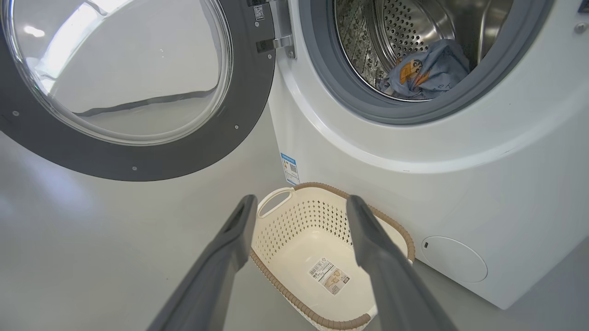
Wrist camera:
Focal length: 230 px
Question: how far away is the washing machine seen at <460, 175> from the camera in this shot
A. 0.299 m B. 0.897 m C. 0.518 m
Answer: A. 0.299 m

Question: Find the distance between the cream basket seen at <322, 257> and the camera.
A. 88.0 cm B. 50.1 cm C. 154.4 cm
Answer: B. 50.1 cm

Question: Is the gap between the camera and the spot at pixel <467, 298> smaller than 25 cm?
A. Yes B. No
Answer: B. No

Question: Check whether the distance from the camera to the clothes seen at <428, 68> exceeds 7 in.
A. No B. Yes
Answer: B. Yes

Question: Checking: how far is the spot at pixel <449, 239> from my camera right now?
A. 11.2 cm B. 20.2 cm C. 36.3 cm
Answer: C. 36.3 cm

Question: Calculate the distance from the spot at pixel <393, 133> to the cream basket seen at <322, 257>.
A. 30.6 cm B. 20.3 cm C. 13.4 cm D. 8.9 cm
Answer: A. 30.6 cm

